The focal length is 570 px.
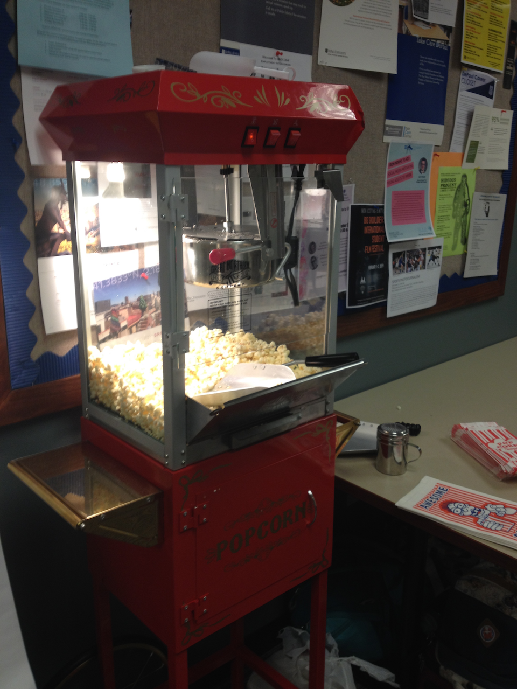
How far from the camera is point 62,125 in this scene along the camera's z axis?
94cm

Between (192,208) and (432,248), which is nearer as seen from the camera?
(192,208)

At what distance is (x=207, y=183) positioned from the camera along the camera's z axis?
869 mm

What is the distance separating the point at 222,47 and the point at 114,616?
1351 mm

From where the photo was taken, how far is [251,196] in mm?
932

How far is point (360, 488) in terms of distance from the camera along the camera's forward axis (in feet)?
4.26

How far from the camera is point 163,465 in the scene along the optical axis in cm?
93

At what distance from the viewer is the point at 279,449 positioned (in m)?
1.06

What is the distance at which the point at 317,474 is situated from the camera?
1158 mm

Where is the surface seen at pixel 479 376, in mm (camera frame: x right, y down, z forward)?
(820, 120, 2119)

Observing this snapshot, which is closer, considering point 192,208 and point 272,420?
point 192,208

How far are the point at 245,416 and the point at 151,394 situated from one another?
0.16 metres

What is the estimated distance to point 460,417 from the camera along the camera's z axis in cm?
172

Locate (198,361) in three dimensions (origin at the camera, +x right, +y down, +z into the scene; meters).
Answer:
(-0.10, 0.03, 0.92)

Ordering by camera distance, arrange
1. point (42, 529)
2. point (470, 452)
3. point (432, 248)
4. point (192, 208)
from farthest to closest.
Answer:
point (432, 248)
point (470, 452)
point (42, 529)
point (192, 208)

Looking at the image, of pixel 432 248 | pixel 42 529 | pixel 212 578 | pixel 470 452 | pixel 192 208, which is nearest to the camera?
pixel 192 208

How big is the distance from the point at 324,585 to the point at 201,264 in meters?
0.76

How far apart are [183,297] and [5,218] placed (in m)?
0.42

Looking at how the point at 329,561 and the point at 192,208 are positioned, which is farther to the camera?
the point at 329,561

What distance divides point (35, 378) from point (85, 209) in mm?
363

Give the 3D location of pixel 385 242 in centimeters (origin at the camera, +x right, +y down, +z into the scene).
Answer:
(41, -33, 186)

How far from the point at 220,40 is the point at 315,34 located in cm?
34

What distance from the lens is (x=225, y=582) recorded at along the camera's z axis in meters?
1.02
